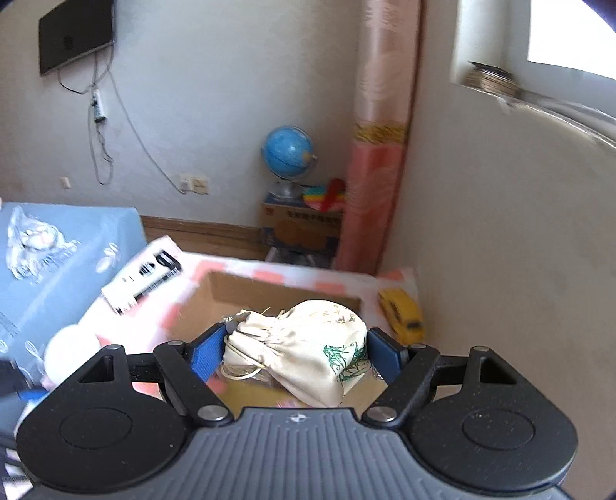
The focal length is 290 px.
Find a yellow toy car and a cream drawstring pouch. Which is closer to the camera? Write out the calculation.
Yellow toy car: pixel (402, 312), depth: about 40.7 cm
Cream drawstring pouch: pixel (308, 346), depth: about 11.6 cm
Comparison: 11.6 < 40.7
Closer to the camera: cream drawstring pouch
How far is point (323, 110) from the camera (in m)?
1.051
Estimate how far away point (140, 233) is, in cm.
91.5
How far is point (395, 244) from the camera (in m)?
0.758
